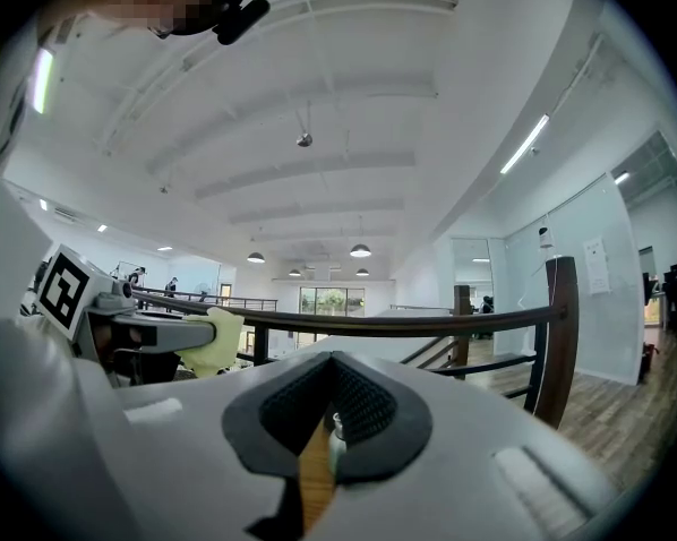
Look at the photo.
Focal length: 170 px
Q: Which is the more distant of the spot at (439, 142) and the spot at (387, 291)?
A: the spot at (387, 291)
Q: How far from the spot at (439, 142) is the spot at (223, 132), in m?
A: 3.40 m
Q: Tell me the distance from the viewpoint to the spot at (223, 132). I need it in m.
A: 2.09 m
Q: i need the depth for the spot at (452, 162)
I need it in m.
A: 1.61 m
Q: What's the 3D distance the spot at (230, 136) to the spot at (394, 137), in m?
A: 2.88 m
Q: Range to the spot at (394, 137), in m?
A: 2.48 m
